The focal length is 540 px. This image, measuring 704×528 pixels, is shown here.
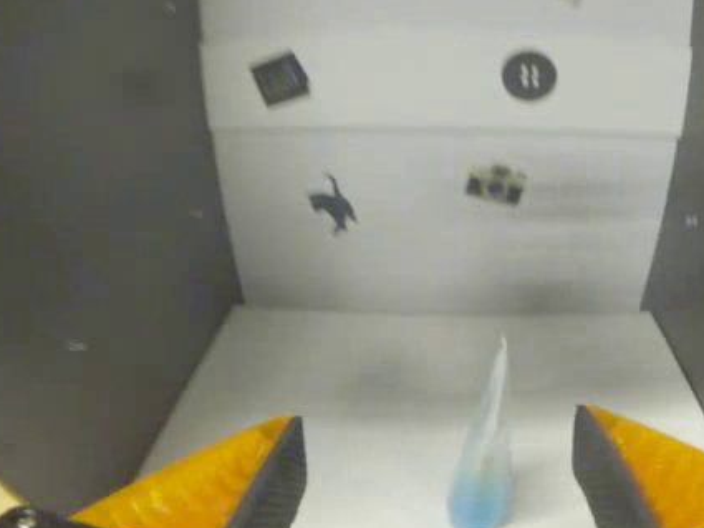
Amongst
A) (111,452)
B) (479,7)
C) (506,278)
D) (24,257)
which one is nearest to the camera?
(24,257)

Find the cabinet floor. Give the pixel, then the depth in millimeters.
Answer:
(358,393), 354 millimeters

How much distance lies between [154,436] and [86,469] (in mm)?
74

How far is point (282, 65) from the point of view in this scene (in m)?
0.38

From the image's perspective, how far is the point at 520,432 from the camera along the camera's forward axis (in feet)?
1.01

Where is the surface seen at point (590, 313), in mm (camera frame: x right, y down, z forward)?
(189, 49, 405)

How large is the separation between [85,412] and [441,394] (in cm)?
21.9

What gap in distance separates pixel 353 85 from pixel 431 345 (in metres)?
0.23

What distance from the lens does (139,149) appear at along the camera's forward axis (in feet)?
0.98

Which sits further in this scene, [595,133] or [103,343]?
[595,133]

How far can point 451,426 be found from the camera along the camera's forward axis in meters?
0.32

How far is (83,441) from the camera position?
24.0cm

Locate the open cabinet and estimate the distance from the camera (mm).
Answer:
(30, 143), 206 mm

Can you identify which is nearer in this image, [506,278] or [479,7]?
[479,7]

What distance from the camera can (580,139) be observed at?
372 millimetres

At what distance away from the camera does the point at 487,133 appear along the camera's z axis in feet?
1.26

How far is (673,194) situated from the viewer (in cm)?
36.1

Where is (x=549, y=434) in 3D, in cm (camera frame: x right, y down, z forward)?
(11.5, 12.2, 30.2)

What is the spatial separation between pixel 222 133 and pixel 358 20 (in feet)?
0.48
